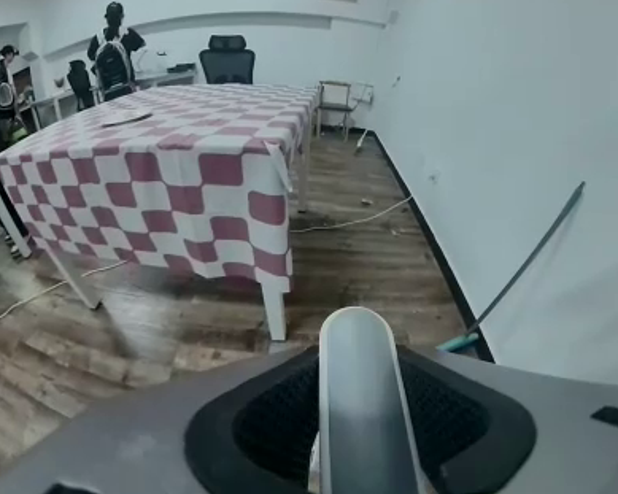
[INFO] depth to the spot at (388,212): 64.0 inches
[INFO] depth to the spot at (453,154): 43.0 inches
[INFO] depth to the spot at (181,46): 96.5 inches
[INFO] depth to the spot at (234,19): 88.1 inches
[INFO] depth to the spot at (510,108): 25.4 inches
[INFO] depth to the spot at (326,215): 61.2 inches
